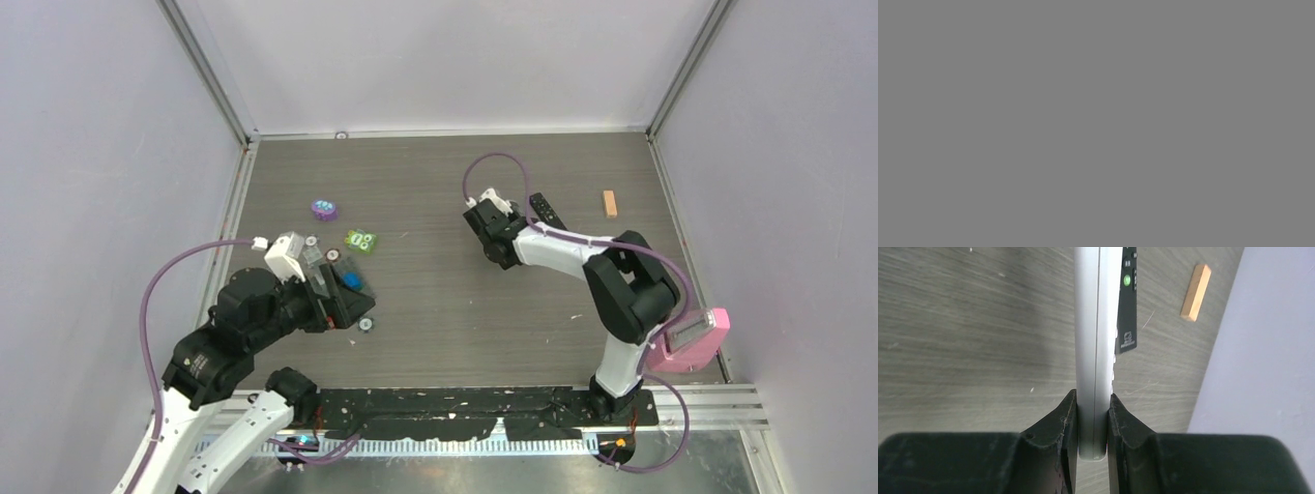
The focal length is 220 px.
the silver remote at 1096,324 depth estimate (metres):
0.090
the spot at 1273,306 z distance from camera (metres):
0.410
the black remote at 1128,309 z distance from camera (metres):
0.228
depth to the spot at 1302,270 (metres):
0.388
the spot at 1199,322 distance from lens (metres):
0.370
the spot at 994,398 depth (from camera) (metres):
0.171
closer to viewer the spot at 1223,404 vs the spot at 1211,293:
spot at 1211,293
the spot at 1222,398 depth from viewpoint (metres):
0.453
